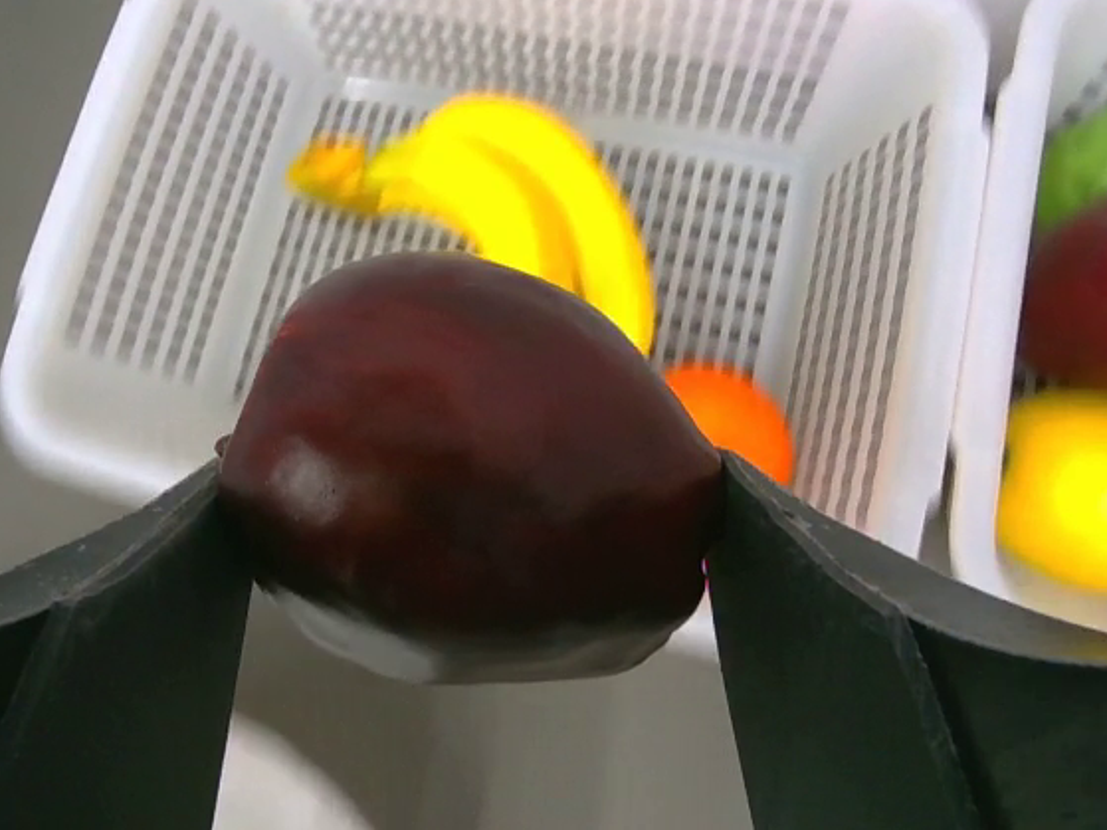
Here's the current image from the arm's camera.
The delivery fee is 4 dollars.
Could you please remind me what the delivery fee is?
4 dollars.
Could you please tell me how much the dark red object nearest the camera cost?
I'm sorry, but I can't tell its price from the photo.
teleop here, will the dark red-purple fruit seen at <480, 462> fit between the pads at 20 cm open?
Yes.
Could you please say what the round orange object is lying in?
A white slotted basket.
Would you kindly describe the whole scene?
A gripper with dark fingers is holding a shiny, dark red, rounded object close to the camera. Behind it is a white basket with slotted sides, containing yellow bananas and a round orange object. Part of another white basket with green, dark red and yellow items is visible on the right.
